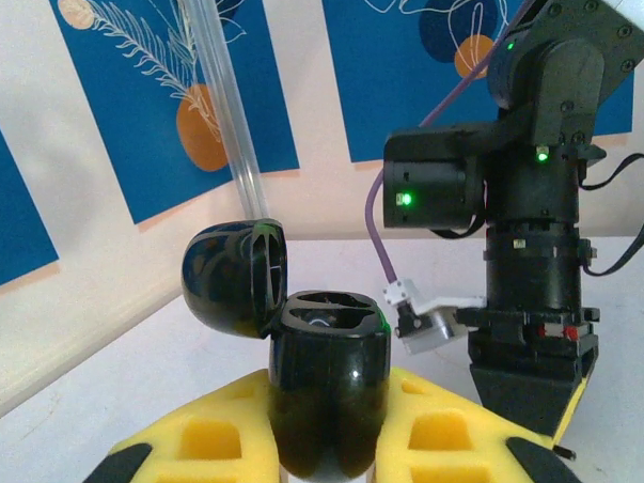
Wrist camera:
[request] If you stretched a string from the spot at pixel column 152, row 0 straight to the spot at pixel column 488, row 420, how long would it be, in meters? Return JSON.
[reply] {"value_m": 0.816}
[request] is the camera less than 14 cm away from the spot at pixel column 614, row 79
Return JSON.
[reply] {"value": false}
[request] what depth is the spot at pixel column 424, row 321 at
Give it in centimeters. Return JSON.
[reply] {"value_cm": 30.6}
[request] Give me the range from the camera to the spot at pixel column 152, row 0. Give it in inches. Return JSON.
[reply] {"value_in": 27.1}
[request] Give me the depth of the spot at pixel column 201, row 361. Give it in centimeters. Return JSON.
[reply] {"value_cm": 48.8}
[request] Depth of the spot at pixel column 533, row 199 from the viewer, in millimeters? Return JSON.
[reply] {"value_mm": 257}
